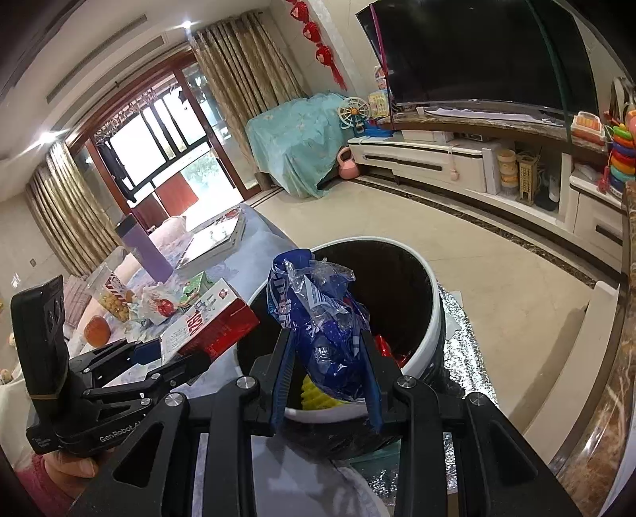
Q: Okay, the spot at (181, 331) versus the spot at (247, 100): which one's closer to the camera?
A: spot at (181, 331)
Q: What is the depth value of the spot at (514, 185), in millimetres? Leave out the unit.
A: 740
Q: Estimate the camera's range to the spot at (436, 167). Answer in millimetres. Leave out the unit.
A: 1034
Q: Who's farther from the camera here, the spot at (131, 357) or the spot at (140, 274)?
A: spot at (140, 274)
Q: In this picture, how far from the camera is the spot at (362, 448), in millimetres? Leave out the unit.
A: 159
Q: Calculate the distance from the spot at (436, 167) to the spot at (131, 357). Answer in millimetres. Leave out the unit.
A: 1281
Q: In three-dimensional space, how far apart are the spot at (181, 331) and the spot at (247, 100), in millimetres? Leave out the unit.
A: 2591
